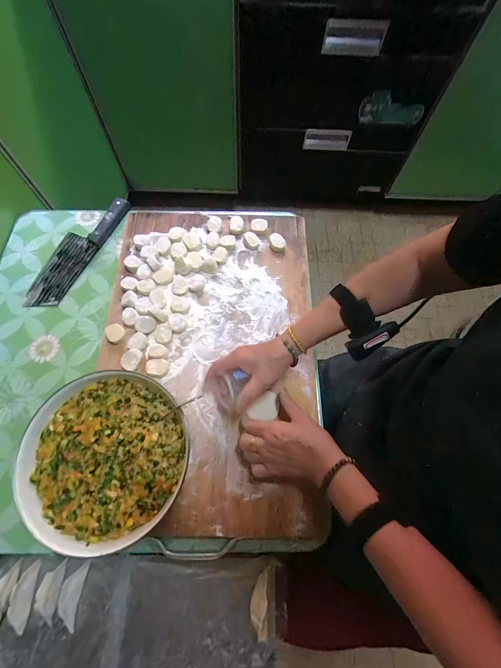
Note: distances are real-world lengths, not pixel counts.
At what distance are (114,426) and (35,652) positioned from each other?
322 mm

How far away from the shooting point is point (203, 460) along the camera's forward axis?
41.5cm

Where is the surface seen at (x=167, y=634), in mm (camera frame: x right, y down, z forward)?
(-112, 408, 387)

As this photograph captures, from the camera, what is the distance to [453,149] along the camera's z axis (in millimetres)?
871

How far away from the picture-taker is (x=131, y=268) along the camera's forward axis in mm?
526

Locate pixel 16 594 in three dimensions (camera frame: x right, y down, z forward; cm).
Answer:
(-31.6, 35.3, 38.6)

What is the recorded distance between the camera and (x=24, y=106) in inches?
32.49

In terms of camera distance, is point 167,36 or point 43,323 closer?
point 43,323

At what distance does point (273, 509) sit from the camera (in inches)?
15.61

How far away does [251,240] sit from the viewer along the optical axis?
1.807 ft

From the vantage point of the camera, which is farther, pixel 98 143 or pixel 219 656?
pixel 98 143

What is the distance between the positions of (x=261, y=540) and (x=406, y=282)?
386 mm

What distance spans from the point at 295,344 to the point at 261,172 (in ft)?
3.05

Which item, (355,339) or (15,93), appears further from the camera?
(15,93)

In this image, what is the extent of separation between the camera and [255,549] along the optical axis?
39.1 cm

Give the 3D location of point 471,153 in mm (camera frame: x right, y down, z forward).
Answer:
(689, -562, 888)

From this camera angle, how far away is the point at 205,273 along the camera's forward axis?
0.53 m

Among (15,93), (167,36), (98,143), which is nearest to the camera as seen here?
(167,36)

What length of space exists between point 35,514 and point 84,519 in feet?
0.18

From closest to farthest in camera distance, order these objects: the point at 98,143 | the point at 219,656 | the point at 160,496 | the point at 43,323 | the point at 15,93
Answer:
1. the point at 160,496
2. the point at 219,656
3. the point at 43,323
4. the point at 15,93
5. the point at 98,143

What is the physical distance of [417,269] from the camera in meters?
0.32

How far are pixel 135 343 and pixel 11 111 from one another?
0.91 m

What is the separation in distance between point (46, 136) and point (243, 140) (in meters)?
0.65
